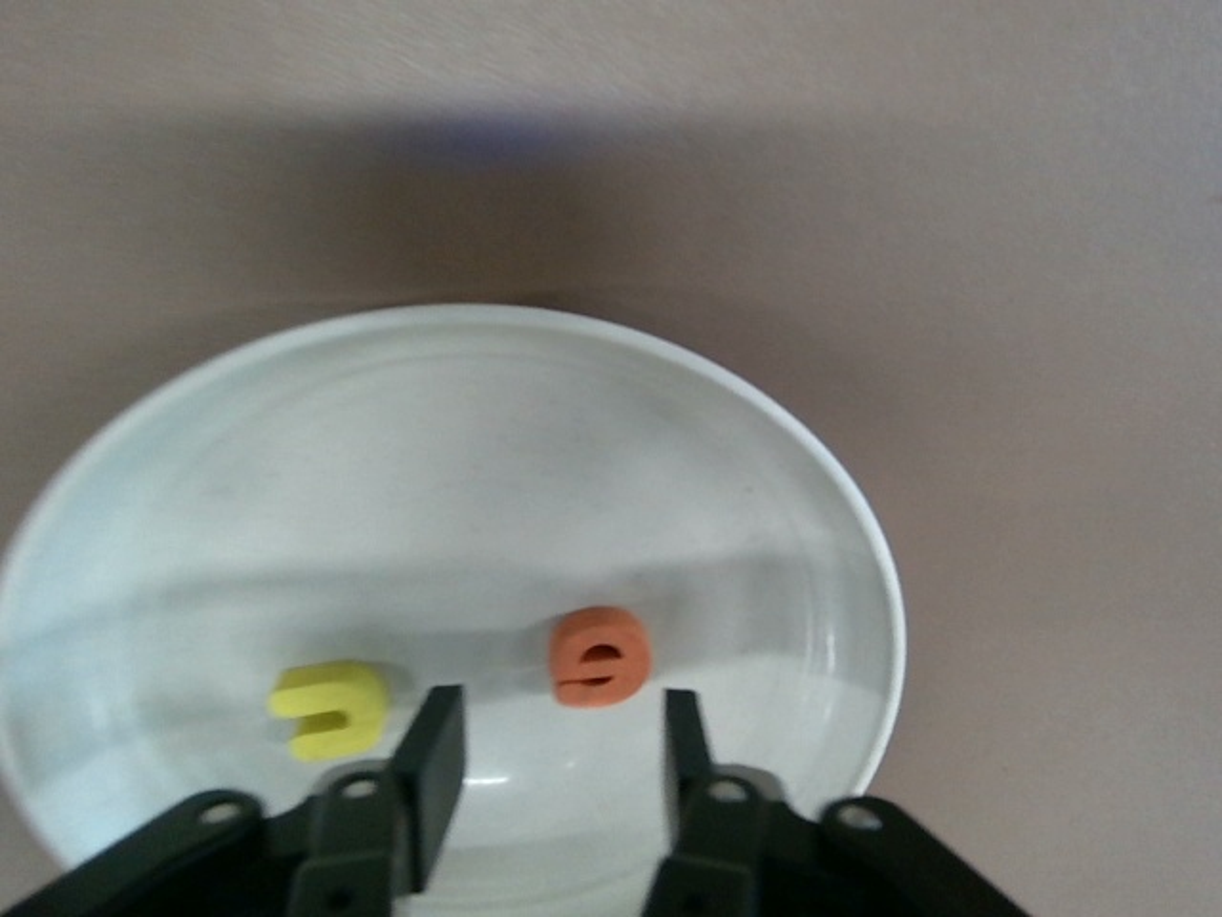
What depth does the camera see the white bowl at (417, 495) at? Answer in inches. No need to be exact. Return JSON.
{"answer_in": 7}
